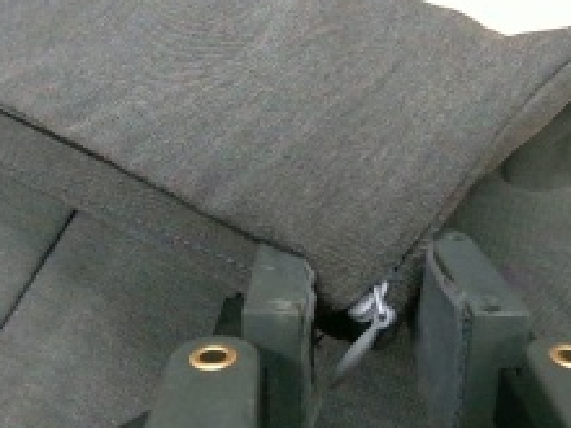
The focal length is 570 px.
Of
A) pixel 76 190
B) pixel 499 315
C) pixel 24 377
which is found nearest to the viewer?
pixel 499 315

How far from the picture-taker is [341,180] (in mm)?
138

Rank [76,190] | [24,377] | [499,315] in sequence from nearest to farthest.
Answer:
[499,315] → [24,377] → [76,190]

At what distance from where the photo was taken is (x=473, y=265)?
0.088m

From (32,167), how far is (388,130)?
109 mm

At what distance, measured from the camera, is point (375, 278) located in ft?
0.355

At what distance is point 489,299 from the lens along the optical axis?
0.251 feet

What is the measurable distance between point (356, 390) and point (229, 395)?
0.077 m

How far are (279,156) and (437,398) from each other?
0.081 meters

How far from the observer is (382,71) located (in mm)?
166

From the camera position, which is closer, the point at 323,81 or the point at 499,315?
the point at 499,315

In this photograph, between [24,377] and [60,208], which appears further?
[60,208]

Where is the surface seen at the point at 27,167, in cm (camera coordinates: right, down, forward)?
(-7.9, -1.4, 17.8)

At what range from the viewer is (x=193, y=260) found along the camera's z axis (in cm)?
16.3

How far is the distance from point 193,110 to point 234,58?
23 mm

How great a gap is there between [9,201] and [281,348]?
13.5 cm

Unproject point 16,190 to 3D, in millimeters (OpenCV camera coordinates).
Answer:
(-85, -7, 184)

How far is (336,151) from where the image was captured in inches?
5.76

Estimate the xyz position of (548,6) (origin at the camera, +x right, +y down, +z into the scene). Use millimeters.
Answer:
(101, -79, 212)

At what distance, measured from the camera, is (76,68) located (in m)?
0.178

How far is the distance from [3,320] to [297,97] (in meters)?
0.104

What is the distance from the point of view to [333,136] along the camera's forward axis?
152 millimetres

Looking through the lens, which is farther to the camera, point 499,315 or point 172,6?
point 172,6
